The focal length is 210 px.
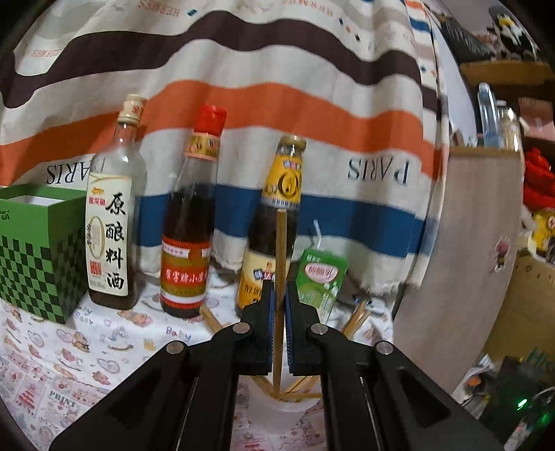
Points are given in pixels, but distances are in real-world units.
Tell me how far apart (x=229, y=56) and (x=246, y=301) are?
0.340 meters

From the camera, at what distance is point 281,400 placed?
0.612 feet

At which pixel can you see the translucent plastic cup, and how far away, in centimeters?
[284,399], 19.0 centimeters

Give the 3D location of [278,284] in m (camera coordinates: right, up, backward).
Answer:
(0.001, -0.028, -0.111)

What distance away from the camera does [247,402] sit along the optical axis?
0.850ft

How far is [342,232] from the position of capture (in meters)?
0.340

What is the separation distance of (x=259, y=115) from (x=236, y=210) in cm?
12.6

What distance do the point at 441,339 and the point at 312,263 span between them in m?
0.274

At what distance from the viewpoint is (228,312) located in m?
0.281

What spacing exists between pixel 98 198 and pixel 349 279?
0.467m

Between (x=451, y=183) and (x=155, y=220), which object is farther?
(x=451, y=183)

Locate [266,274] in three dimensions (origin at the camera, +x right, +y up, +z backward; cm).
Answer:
(-1.2, -5.2, -25.3)

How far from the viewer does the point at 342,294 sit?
0.387 metres

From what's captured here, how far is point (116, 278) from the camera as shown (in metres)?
0.194

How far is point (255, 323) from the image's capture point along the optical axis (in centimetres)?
8.7

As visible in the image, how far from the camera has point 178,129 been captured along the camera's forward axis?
212 mm

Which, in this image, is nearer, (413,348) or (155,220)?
(155,220)
